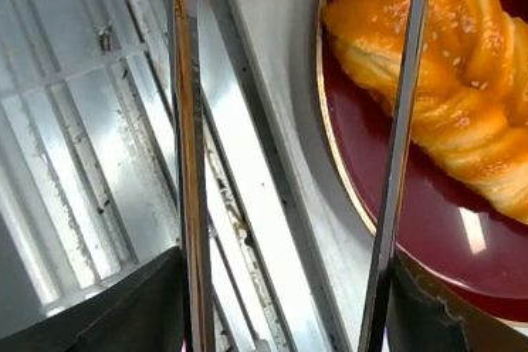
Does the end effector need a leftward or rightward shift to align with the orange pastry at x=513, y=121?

For alignment with the orange pastry at x=513, y=121, the direction of travel is right.

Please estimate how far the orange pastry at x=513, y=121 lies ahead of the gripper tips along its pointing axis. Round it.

In the pointing direction, the distance still to close between the jaws and the orange pastry at x=513, y=121 is 14 cm.

